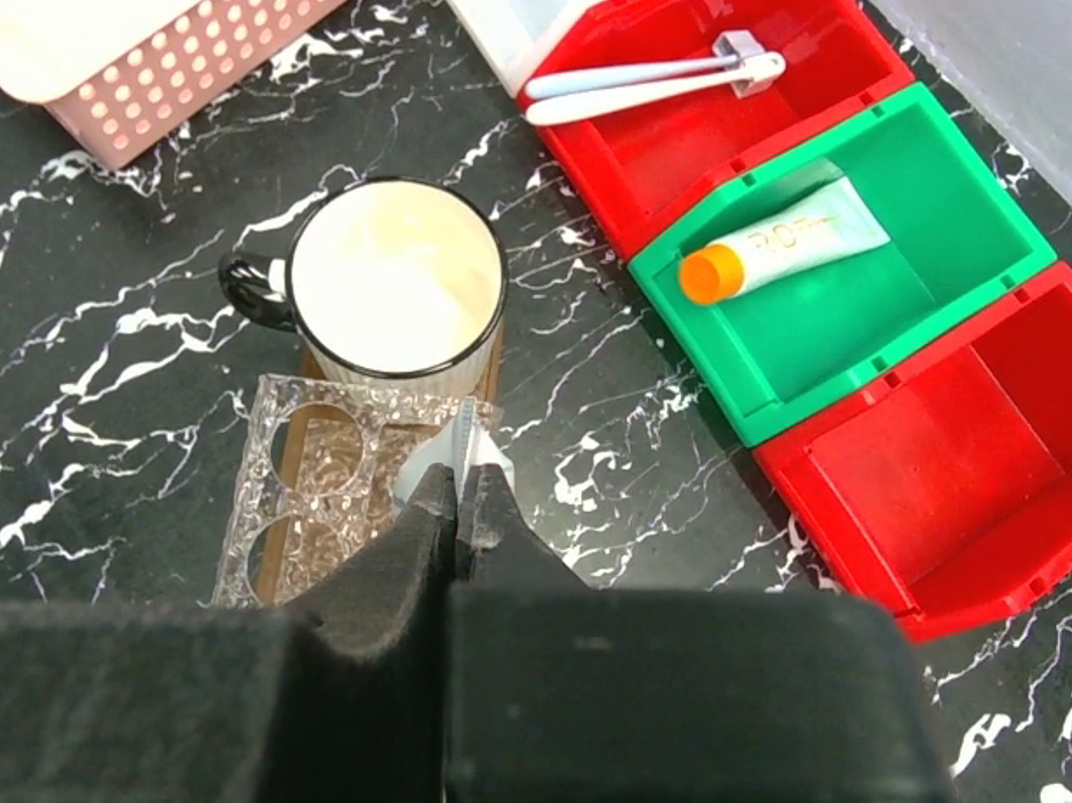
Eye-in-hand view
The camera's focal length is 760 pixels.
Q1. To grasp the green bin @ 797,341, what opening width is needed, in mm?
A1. Around 118 millimeters

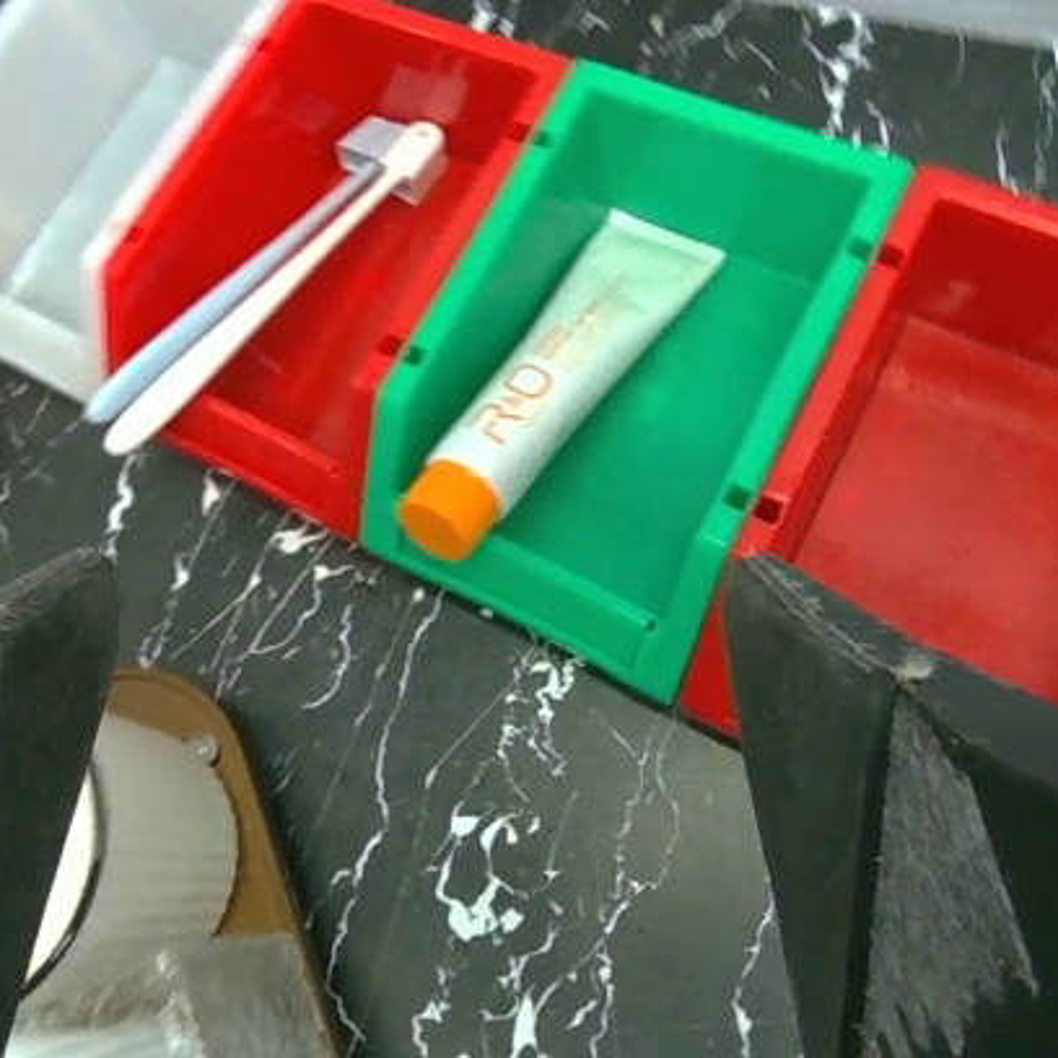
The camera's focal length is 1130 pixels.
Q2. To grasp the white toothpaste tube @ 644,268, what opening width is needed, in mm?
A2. Around 32 millimeters

